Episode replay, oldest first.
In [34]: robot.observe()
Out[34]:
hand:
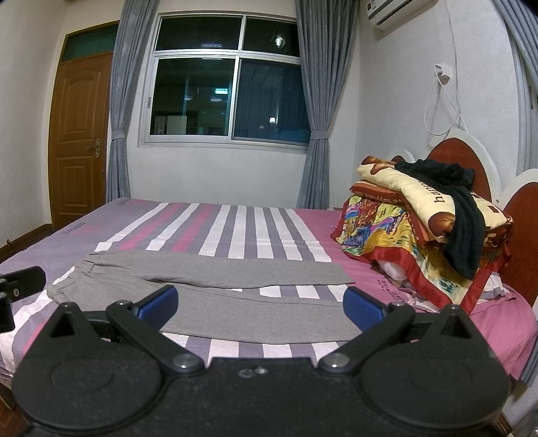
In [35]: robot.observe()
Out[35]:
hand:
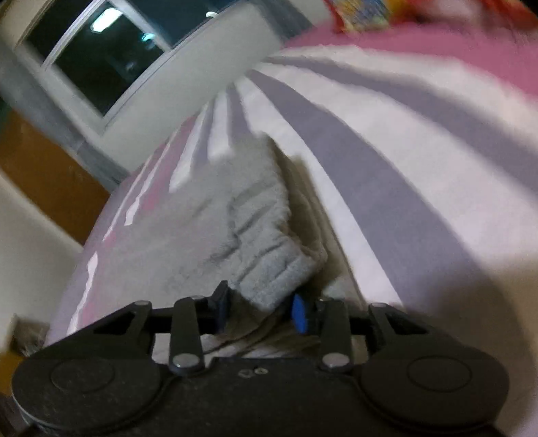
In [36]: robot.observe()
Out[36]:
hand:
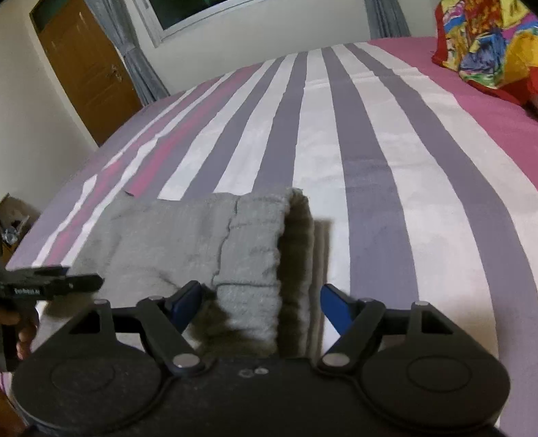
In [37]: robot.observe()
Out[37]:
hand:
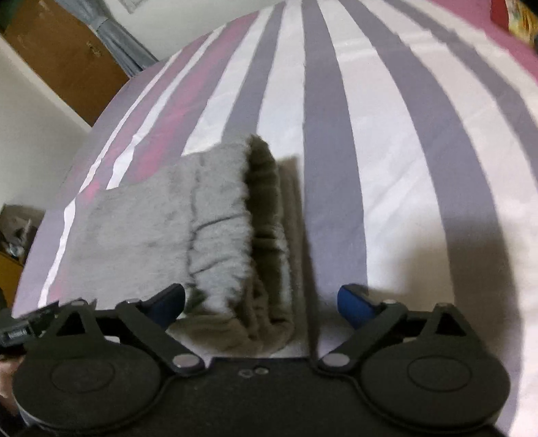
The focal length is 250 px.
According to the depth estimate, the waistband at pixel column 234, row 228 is 6 inches from the camera.
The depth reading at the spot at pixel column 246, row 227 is 6 inches.
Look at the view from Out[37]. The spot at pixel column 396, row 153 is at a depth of 8 inches.
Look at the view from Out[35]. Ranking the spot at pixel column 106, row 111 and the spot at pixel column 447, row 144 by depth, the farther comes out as the spot at pixel column 106, row 111.
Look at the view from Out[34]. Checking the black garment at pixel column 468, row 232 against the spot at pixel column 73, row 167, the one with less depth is the black garment at pixel column 468, row 232.
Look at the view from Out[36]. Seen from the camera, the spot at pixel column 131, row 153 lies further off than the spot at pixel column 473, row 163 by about 16 inches.
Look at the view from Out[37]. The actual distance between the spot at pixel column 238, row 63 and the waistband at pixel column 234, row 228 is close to 17 inches.
